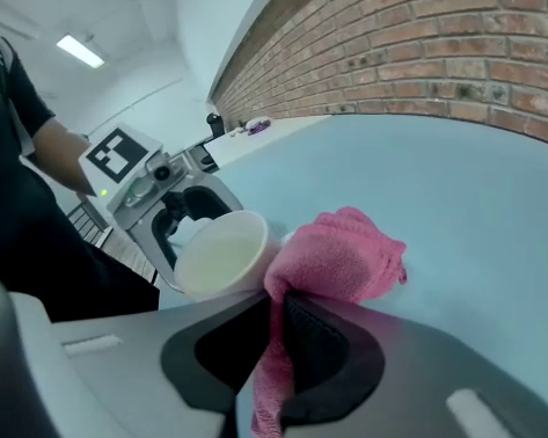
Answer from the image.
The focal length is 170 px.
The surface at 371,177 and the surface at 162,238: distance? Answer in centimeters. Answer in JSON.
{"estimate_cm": 31.9}
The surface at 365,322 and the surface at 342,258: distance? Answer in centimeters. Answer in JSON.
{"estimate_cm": 3.9}
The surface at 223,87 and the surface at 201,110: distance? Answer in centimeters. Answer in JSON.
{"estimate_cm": 111.5}
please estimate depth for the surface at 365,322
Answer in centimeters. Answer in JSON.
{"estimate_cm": 6.4}
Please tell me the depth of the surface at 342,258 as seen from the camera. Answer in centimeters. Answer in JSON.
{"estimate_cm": 9.6}
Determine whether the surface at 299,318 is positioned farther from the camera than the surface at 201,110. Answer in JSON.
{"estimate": false}
